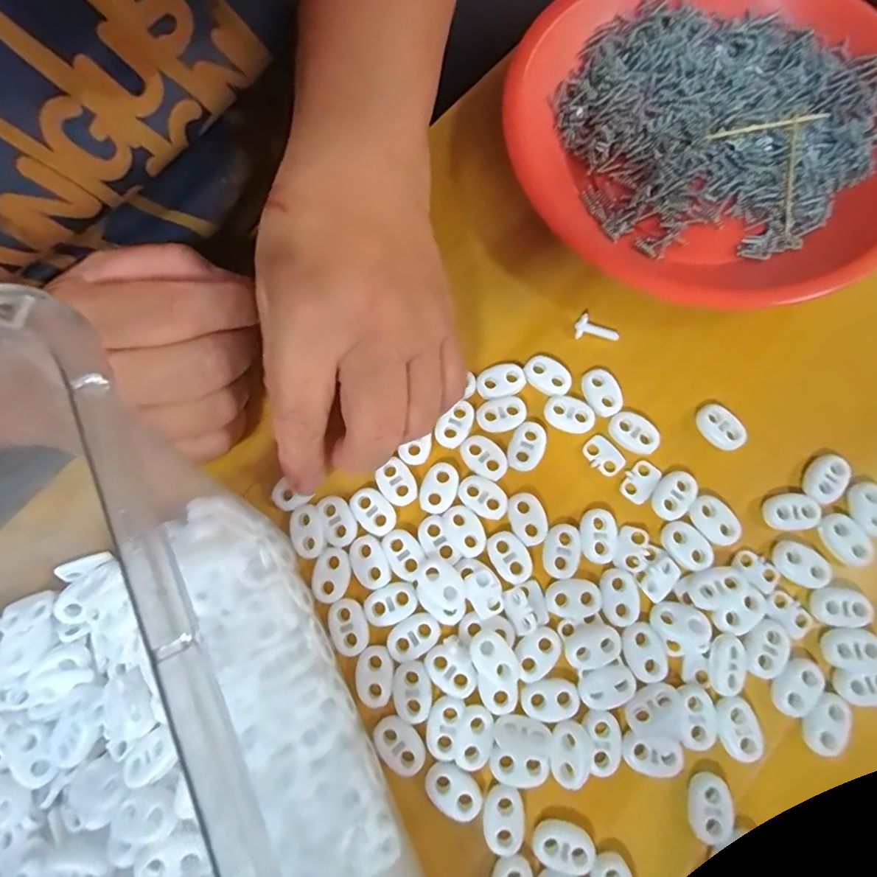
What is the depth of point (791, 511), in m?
0.21
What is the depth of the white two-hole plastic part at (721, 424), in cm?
21.8
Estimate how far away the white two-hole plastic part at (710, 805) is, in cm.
18.4
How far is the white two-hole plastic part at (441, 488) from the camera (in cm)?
21.5
